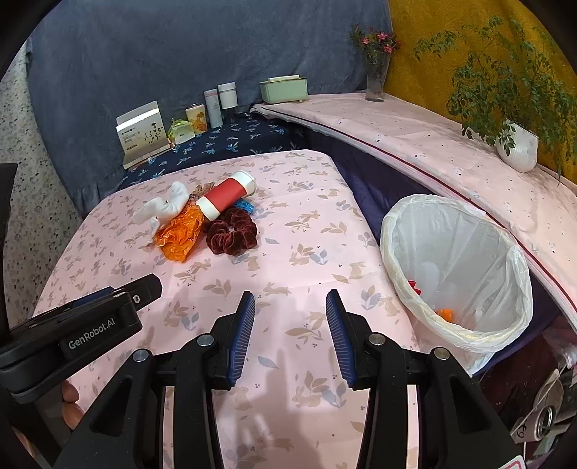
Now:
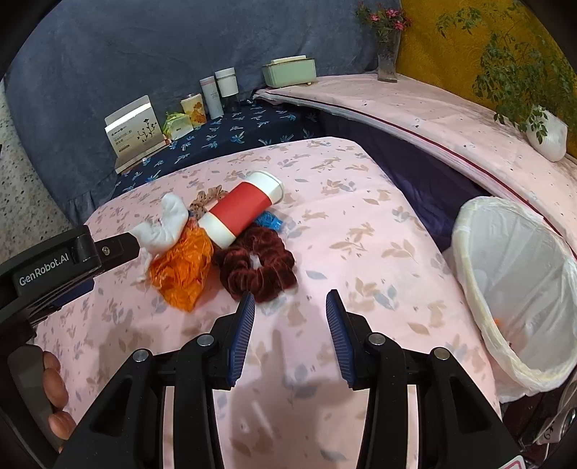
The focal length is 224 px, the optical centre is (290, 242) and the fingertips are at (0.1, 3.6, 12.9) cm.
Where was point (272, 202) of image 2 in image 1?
[247, 192]
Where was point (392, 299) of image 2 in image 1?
[322, 258]
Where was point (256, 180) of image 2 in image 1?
[237, 176]
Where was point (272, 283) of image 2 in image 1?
[239, 241]
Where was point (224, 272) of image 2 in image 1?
[209, 235]
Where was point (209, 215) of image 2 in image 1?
[203, 198]
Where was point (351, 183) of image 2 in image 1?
[310, 184]
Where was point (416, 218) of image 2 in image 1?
[356, 209]
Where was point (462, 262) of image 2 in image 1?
[383, 237]
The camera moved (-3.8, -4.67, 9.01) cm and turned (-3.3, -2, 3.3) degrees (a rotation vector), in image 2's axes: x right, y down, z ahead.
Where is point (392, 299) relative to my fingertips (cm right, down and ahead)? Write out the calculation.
Match in image 1: (322, 258)
Lens distortion: too large to triangulate
Depth by eye ≈ 17.1 cm
Right of the camera ≈ 8.6 cm
Down from the camera ≈ 4.8 cm
From the fingertips = (right, down, depth) - fingertips = (8.6, 4.8, 17.1) - (0.1, 3.6, 12.9) = (8.5, 1.2, 4.2) cm
If I closed now, would that point be between the fingertips? no
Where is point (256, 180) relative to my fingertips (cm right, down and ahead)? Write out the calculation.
Match in image 1: (237, 176)
Lens distortion: too large to triangulate
Depth by eye ≈ 21.7 cm
Right of the camera ≈ -3.4 cm
Down from the camera ≈ -6.3 cm
From the fingertips = (right, down, depth) - fingertips = (-3.4, -6.3, 21.7) - (0.1, 3.6, 12.9) = (-3.5, -9.9, 8.8) cm
If I closed now, would that point be between the fingertips? no
